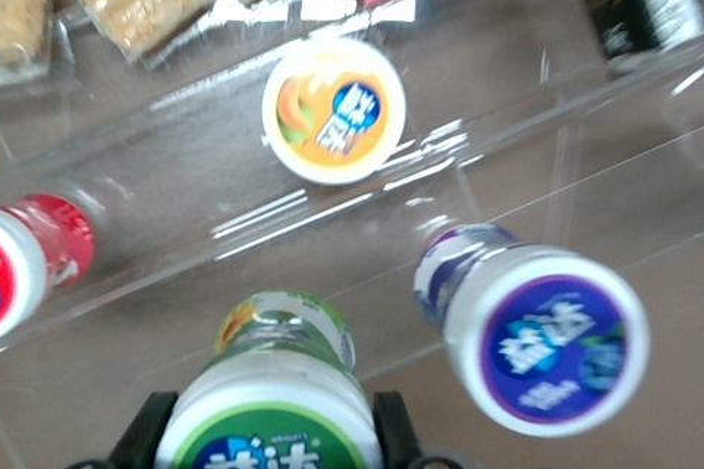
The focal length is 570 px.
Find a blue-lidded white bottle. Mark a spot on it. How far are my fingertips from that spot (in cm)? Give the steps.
Where the fingertips would meet: pixel (280, 413), depth ≈ 15.5 cm
Blue-lidded white bottle: pixel (546, 327), depth ≈ 16.1 cm
Ahead = object depth - fingertip depth = 16.1 - 15.5 = 0.6 cm
Right of the fingertips ≈ 7.6 cm
Down from the fingertips ≈ -2.2 cm
Total distance = √(ahead² + right² + down²) = √(0.6² + 7.6² + (-2.2)²) = 7.9 cm
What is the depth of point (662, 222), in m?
0.394
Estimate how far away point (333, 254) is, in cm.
39.2
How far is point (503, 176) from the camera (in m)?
0.387
